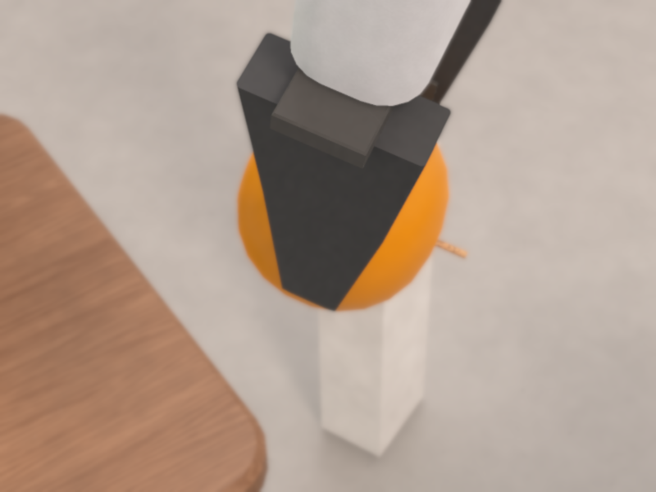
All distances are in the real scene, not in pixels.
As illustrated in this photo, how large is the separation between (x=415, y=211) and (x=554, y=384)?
105.1 centimetres

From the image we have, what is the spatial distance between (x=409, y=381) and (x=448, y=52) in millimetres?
954

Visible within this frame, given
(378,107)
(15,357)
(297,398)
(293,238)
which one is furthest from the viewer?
(297,398)

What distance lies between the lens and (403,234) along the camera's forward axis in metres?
0.38

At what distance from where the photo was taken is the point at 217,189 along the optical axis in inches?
63.25

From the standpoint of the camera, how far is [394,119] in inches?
10.93

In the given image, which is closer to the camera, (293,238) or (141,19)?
(293,238)

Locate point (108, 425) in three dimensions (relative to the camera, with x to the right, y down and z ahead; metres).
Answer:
(-0.136, 0.111, 0.800)

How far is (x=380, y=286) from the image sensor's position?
38.4cm

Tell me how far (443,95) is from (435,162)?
0.03m

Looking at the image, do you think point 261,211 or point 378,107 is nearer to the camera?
point 378,107

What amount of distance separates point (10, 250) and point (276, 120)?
0.67 metres

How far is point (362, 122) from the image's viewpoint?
26.9 cm

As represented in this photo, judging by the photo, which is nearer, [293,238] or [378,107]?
[378,107]

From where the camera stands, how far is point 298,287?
1.225 ft

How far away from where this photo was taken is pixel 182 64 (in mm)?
1779

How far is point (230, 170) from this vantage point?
163.1cm

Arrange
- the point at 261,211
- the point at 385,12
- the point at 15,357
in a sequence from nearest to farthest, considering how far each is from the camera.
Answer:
the point at 385,12 < the point at 261,211 < the point at 15,357

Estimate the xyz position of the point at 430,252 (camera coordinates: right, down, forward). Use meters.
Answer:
(0.031, 0.002, 0.393)

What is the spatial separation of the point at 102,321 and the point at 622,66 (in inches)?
43.29

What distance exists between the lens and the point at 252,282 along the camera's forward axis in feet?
4.92

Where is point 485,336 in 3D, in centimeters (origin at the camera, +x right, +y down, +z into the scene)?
(17.6, 10.1, 143.9)

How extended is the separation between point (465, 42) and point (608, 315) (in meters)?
1.13
